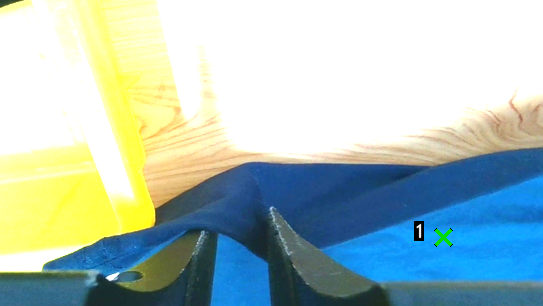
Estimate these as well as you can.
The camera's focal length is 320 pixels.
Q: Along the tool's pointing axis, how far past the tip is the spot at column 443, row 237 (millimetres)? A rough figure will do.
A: 20 mm
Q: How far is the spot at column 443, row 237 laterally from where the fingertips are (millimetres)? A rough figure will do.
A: right 129 mm
